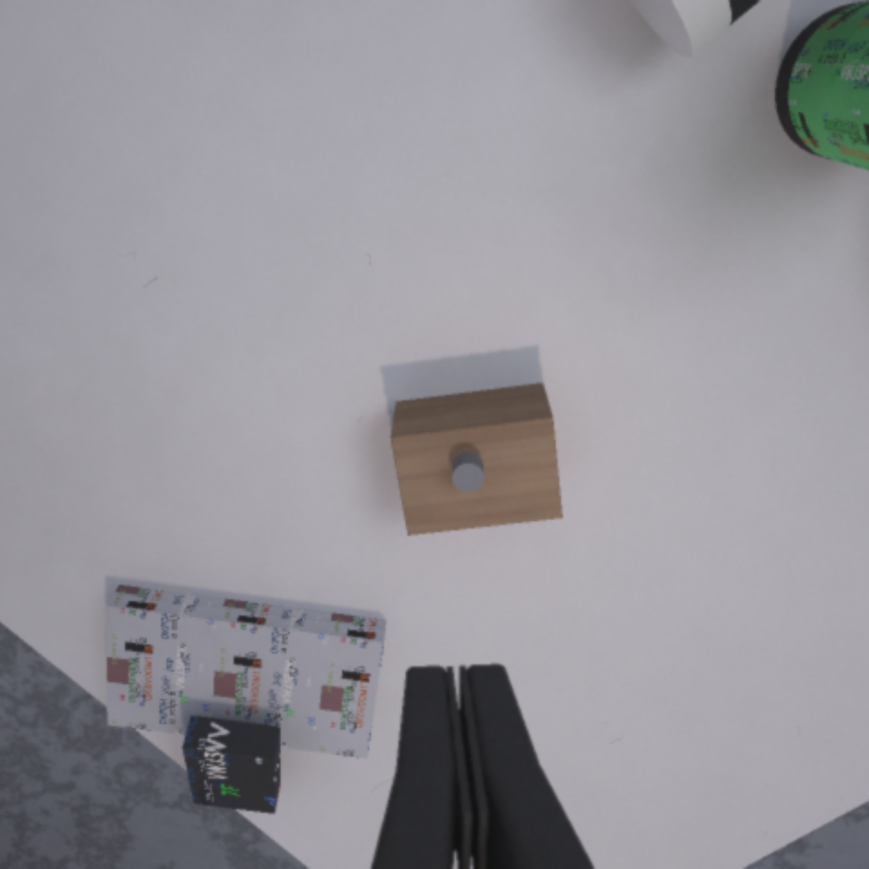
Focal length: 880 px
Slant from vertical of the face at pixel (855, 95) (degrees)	0 deg
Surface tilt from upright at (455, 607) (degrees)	90 deg
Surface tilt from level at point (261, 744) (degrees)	67 deg
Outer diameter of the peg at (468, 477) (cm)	1.3cm
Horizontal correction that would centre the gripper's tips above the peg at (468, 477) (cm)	5.5cm
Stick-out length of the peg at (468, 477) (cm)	1.1cm
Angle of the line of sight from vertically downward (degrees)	23 deg
